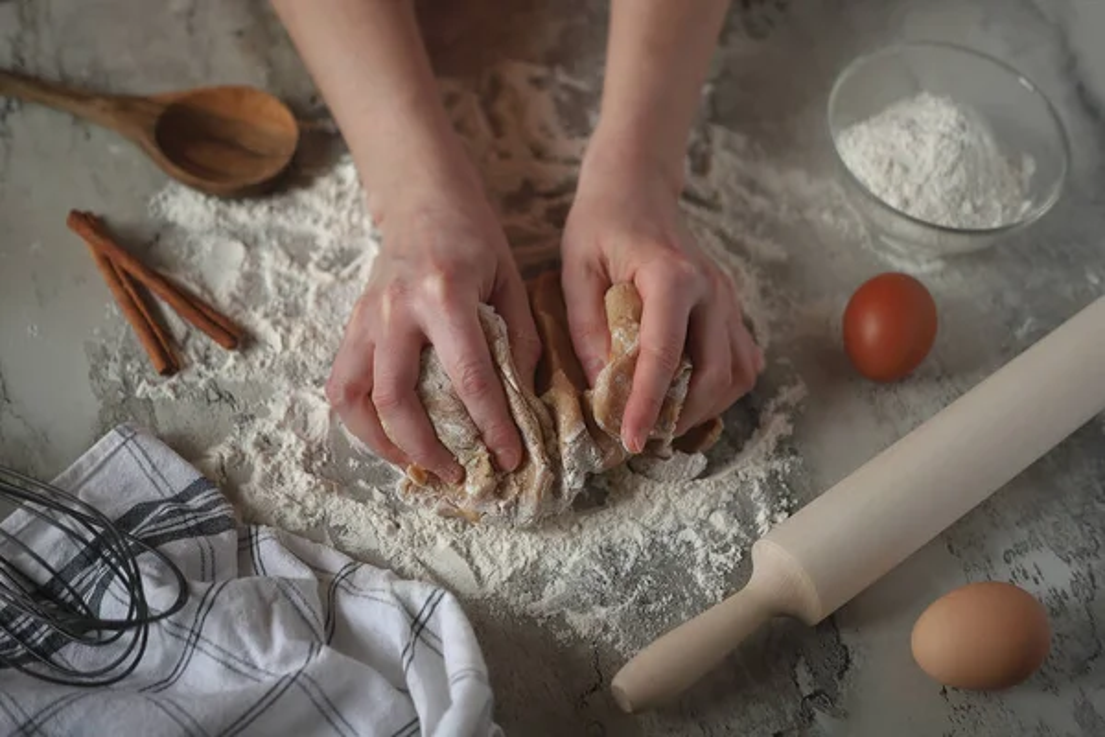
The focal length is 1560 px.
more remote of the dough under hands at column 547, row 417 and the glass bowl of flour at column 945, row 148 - the glass bowl of flour
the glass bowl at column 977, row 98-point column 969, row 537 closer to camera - point column 969, row 537
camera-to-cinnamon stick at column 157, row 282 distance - 691 mm
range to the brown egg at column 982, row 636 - 598 mm
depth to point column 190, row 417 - 669 mm
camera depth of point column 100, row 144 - 730 mm
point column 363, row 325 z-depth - 642 mm
